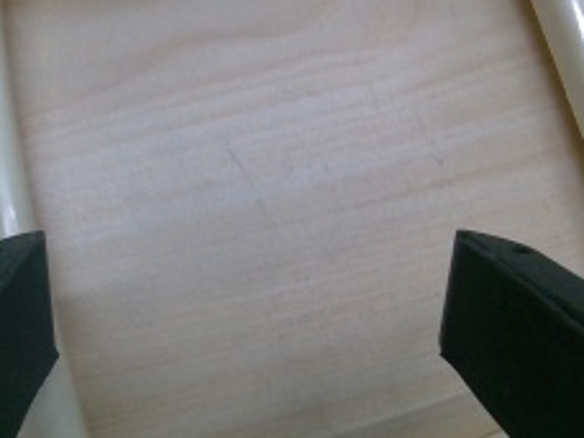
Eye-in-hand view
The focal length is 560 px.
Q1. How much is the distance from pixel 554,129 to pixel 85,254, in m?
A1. 0.133

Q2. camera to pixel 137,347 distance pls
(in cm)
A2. 12.3

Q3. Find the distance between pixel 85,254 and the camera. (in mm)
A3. 123

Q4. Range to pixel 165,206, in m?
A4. 0.131

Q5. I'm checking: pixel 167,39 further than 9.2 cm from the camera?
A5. yes

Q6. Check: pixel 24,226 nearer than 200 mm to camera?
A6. yes

